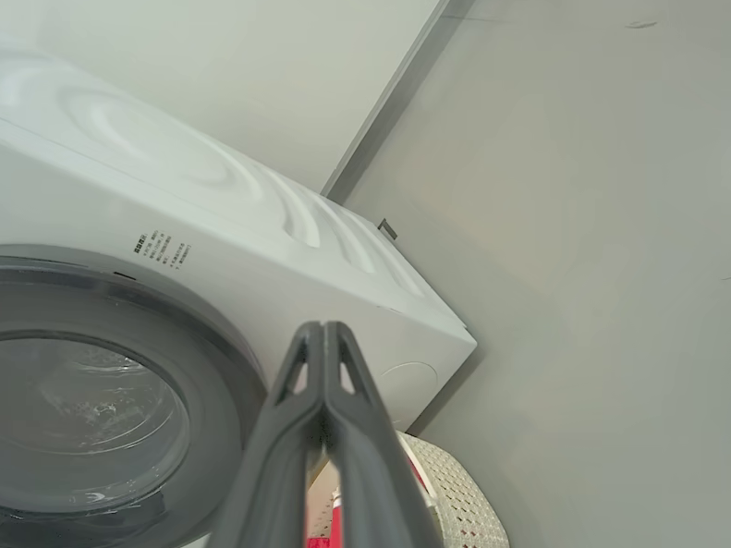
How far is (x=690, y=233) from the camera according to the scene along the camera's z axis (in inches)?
20.23

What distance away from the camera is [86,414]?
50.8cm

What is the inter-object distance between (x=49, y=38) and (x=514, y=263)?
858 mm

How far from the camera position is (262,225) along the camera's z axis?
1.627 ft

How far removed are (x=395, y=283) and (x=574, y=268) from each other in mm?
218

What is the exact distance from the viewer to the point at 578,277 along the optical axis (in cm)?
58.9

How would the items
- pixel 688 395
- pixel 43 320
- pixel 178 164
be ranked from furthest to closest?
pixel 178 164 > pixel 688 395 > pixel 43 320

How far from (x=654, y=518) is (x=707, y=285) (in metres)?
0.228

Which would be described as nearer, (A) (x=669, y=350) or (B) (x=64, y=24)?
(A) (x=669, y=350)

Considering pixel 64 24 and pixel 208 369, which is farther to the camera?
pixel 64 24

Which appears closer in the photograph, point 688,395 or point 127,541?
point 688,395

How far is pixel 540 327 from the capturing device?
60.0 centimetres

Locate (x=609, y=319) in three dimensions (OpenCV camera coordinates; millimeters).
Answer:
(268, 51, 535)

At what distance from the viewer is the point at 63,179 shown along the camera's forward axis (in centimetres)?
35.3

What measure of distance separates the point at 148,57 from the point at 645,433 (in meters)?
0.938

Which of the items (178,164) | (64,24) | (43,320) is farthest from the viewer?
(64,24)

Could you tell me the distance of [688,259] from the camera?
503mm

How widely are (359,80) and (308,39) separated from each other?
0.419 feet

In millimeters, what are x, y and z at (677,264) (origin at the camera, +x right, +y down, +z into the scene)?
(320, -8, 509)

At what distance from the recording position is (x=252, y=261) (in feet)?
1.424

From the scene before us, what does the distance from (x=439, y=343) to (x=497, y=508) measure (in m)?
0.202

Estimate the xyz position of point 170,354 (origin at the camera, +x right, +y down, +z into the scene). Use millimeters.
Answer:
(-190, 77, 419)

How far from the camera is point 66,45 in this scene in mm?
775
